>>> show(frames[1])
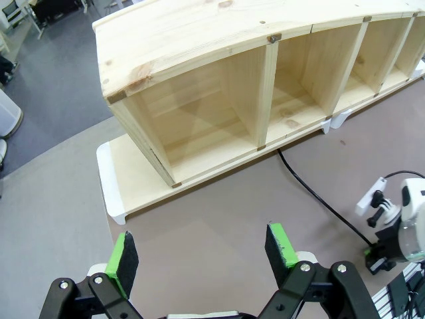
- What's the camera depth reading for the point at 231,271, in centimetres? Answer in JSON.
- {"estimate_cm": 44.9}
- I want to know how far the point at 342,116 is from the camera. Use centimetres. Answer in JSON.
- {"estimate_cm": 52.2}
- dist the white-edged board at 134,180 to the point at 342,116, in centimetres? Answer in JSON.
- {"estimate_cm": 52.1}
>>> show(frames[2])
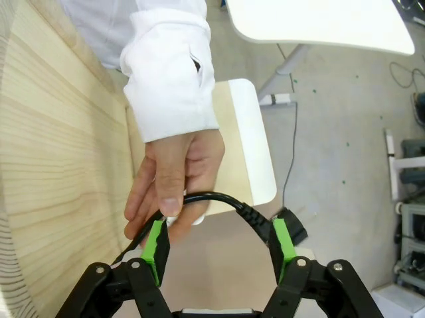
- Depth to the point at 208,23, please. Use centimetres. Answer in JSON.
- {"estimate_cm": 137.5}
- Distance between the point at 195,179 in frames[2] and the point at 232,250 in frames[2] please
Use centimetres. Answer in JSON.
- {"estimate_cm": 21.8}
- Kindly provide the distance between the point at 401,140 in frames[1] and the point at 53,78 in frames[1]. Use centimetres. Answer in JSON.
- {"estimate_cm": 240.1}
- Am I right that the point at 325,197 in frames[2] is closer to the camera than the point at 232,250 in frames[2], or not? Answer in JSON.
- {"estimate": false}
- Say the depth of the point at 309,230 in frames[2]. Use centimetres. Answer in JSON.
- {"estimate_cm": 135.5}
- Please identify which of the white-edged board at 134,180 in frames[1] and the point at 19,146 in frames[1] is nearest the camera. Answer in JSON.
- {"estimate": "white-edged board at 134,180 in frames[1]"}
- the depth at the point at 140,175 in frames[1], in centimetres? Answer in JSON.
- {"estimate_cm": 52.8}
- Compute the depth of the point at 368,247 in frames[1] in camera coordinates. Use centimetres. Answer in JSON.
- {"estimate_cm": 42.0}
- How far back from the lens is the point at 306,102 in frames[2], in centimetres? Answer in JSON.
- {"estimate_cm": 141.8}
